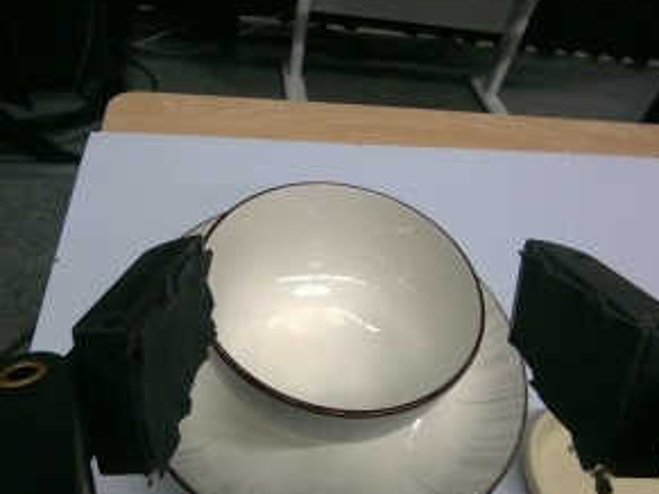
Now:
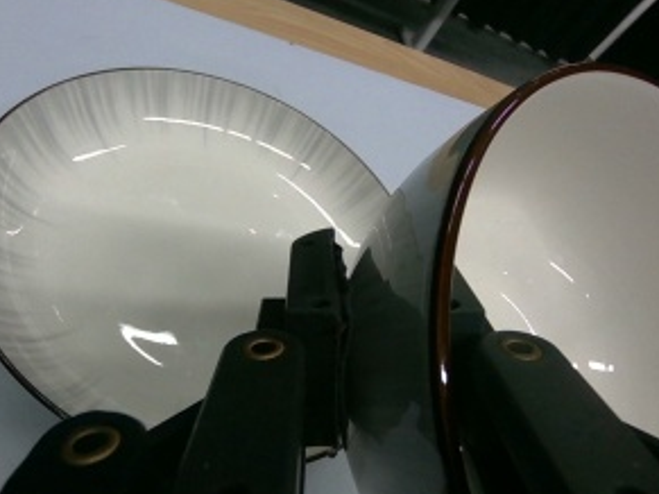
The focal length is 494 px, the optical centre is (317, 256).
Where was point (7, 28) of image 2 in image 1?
[138, 196]
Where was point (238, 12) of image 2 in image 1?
[311, 127]
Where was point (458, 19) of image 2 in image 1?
[526, 53]
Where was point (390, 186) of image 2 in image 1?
[475, 254]
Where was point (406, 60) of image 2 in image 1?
[471, 125]
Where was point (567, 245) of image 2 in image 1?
hidden
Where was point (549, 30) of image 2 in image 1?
[628, 37]
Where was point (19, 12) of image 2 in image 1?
[144, 181]
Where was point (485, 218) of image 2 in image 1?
hidden
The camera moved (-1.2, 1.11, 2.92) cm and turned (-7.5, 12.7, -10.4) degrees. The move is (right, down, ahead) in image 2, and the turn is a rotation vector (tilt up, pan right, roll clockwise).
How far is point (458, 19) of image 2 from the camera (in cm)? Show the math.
Match in image 1: (526, 53)
Lens distortion: small
With the camera's turn undone = (526, 53) rotated by (7.5, -12.7, 10.4) degrees = (452, 23)
Shift in x = 452 − 458 = -6 px, too small to triangulate
Depth by eye ≈ 225.0 cm
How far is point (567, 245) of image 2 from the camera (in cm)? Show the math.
Match in image 1: hidden, so can't triangulate
Depth by eye ≈ 17.6 cm
